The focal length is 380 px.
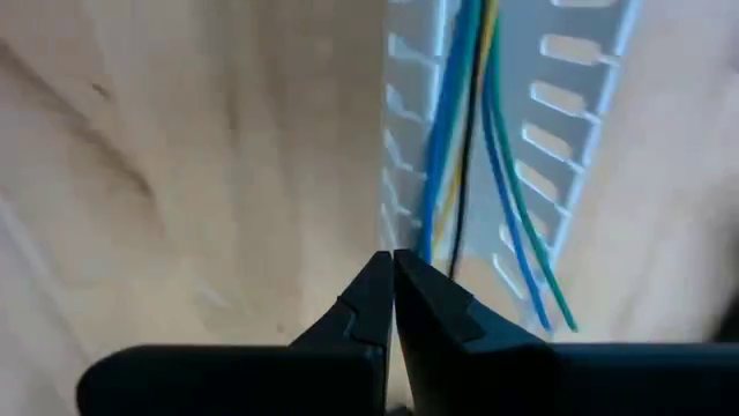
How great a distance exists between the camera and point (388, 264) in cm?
9.3

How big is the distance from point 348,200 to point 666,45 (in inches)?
5.44

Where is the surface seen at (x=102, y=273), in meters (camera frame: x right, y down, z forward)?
(-0.111, 0.027, 0.154)

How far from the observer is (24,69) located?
11.1cm

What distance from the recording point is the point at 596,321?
23.8 centimetres

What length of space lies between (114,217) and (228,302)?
0.061m

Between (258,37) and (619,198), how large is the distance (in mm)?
178

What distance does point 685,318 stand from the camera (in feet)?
0.834

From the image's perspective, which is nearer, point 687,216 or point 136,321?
point 136,321

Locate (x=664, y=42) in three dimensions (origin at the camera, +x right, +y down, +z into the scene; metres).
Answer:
(0.114, -0.064, 0.142)

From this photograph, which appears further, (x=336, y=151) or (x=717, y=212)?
(x=717, y=212)

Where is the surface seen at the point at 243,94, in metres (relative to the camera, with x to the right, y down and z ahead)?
(-0.042, -0.039, 0.126)

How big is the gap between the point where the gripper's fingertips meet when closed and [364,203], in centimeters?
5.5

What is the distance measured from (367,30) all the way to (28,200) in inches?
5.26

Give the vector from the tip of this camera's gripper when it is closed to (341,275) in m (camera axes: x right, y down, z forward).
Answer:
(-0.024, 0.013, 0.069)

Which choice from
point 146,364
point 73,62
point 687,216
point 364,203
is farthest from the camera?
point 687,216

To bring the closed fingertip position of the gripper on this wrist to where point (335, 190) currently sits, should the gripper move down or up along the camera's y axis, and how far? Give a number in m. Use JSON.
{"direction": "up", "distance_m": 0.026}

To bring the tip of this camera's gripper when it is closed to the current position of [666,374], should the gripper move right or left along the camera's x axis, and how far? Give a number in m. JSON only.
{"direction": "right", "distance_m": 0.018}

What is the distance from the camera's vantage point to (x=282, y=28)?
0.385 ft

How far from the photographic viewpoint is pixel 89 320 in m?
0.166

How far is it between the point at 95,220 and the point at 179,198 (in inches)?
1.30

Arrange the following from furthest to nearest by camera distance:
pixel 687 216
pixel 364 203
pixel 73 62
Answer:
pixel 687 216
pixel 364 203
pixel 73 62

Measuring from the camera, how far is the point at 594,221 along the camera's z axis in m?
0.188

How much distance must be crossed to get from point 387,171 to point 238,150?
0.057 metres

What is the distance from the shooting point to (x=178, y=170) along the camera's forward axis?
5.34 inches

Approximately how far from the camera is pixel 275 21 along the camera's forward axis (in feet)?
0.381

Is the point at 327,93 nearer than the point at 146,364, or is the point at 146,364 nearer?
the point at 146,364
